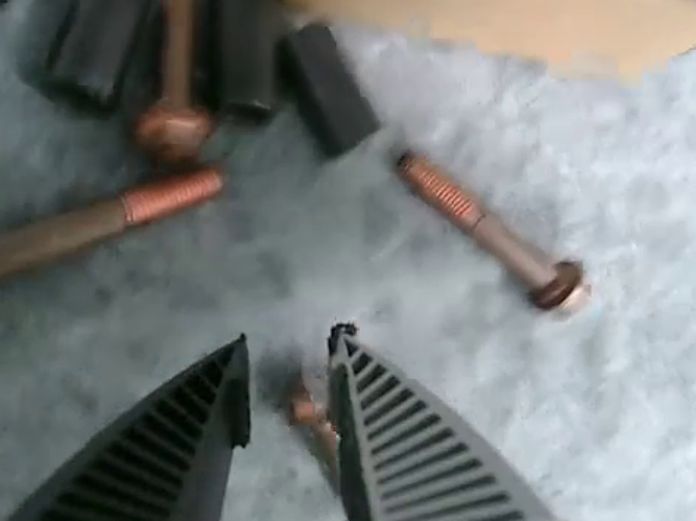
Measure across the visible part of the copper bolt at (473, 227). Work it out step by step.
Real size: about 6.9 cm
Endpoints: (407, 182), (584, 303)
Size in the image = sqrt((584 - 407)^2 + (303 - 182)^2) = 214 px
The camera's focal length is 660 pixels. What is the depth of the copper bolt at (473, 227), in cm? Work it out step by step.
Depth = focal length * real size / size in the image = 660 * 6.9 / 214 = 21.3 cm
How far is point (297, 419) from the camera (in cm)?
17.0
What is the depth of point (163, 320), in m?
0.163
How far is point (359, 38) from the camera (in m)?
0.201
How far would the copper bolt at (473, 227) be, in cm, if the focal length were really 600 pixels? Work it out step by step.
Depth = focal length * real size / size in the image = 600 * 6.9 / 214 = 19.3 cm
